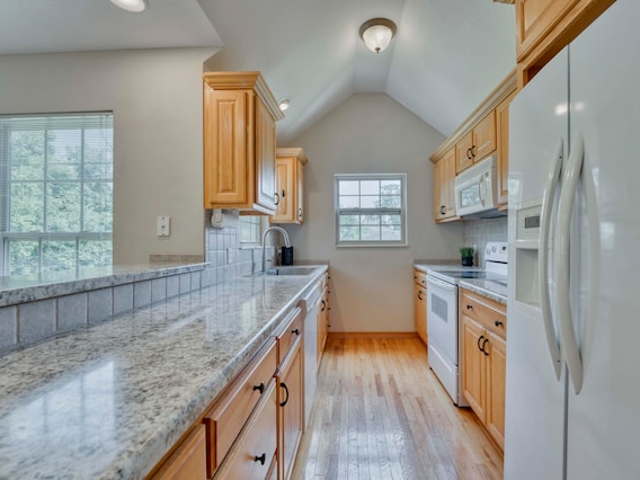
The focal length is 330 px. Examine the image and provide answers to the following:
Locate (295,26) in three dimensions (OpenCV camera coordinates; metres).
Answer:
(-0.17, -1.50, 2.34)

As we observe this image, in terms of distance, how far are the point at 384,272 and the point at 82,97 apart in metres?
3.28

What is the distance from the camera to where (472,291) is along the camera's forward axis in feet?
6.79

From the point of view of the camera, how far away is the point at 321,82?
3.29 m

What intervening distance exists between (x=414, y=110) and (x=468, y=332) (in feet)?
9.37

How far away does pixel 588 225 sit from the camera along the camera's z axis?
2.64ft

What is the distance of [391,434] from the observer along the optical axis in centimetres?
199

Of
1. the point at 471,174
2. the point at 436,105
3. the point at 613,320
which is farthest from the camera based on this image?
the point at 436,105

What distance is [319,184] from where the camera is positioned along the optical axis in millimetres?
4177

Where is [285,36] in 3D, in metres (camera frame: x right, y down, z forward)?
(-0.24, -1.44, 2.37)

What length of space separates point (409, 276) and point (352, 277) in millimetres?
704

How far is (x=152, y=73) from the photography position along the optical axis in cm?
206

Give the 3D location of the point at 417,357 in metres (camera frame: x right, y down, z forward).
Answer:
(0.98, 1.18, 3.33)

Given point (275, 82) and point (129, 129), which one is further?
point (275, 82)

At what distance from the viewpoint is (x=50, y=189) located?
2.30m

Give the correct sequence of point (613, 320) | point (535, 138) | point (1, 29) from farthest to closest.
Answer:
point (1, 29)
point (535, 138)
point (613, 320)

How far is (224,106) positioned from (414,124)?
2771 millimetres

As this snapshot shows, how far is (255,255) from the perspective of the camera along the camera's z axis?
309cm

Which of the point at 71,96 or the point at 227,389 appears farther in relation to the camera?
the point at 71,96

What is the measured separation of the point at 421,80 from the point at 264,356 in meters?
3.20

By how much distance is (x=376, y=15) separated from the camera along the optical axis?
2.62 meters

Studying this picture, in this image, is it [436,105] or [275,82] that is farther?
[436,105]

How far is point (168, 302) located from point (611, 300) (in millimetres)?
1522
